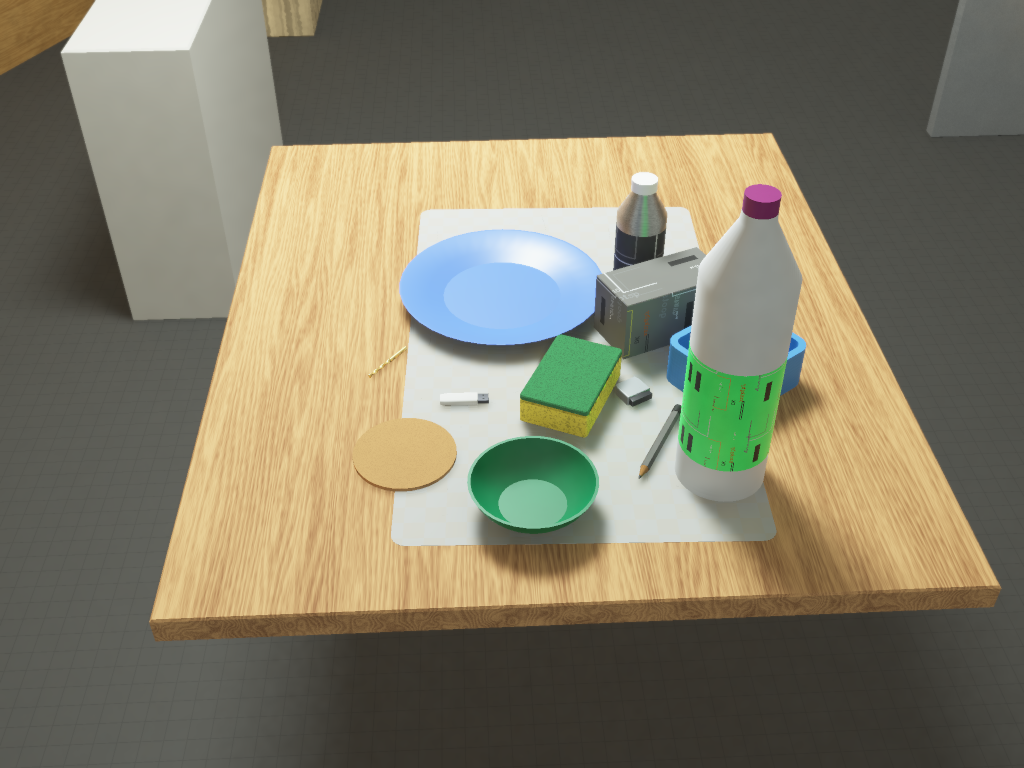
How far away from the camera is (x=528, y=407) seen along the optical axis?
113.6cm

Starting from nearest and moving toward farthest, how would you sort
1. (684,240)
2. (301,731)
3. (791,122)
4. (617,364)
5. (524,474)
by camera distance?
(524,474), (617,364), (684,240), (301,731), (791,122)

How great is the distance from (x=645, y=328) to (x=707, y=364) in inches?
9.88

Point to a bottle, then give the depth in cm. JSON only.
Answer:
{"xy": [738, 353], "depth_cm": 94.9}

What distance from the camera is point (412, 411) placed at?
116.6 cm

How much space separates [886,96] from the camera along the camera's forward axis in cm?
348.6

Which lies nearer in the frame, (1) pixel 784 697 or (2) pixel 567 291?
(2) pixel 567 291

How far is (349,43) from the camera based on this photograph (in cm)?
383.0

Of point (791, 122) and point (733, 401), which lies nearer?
point (733, 401)

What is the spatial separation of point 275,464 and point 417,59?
9.417 feet

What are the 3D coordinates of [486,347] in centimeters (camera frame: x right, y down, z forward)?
(-2.9, -4.1, 125.2)

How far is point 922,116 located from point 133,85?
2.338 metres

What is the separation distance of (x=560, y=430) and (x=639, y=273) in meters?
0.218

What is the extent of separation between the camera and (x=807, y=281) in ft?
4.440

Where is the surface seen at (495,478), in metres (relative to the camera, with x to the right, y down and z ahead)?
(-0.016, 0.092, 1.070)

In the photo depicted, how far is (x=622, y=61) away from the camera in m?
3.703

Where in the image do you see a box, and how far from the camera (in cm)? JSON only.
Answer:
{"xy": [647, 302], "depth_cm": 119.7}

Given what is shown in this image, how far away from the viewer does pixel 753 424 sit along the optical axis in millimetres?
1002

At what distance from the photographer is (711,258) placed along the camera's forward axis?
0.938 metres
